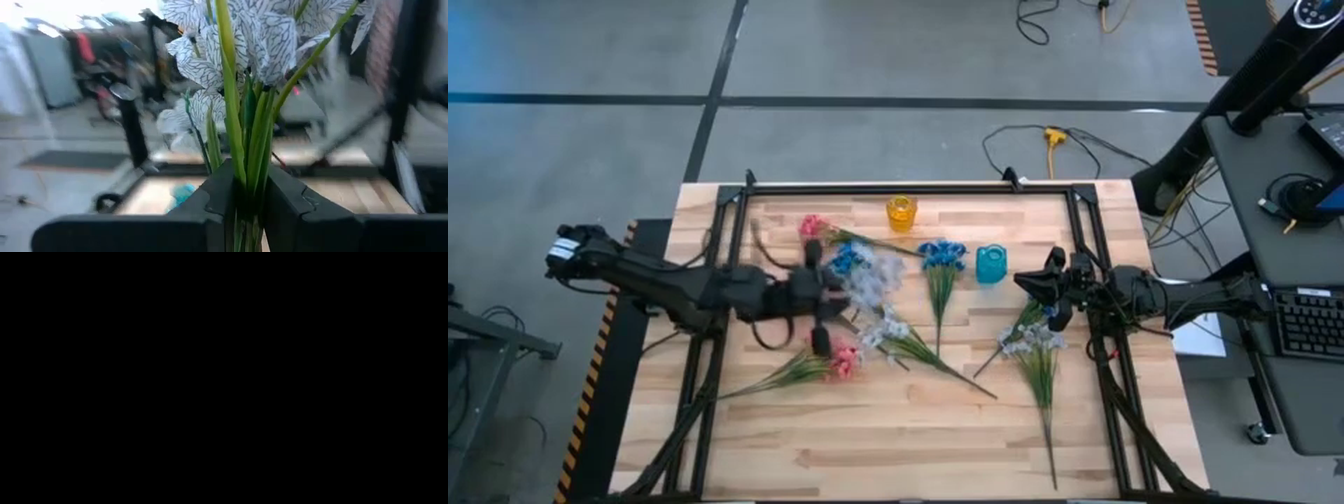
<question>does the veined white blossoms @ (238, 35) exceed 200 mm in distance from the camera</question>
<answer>no</answer>
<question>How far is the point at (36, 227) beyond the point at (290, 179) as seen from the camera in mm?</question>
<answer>The point at (36, 227) is 1665 mm farther back.</answer>
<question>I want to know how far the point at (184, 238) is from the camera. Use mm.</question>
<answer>It's roughly 36 mm from the lens.</answer>
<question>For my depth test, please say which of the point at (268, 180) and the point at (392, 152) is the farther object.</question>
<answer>The point at (392, 152).</answer>
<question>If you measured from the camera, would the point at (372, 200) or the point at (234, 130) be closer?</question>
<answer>The point at (234, 130), it seems.</answer>
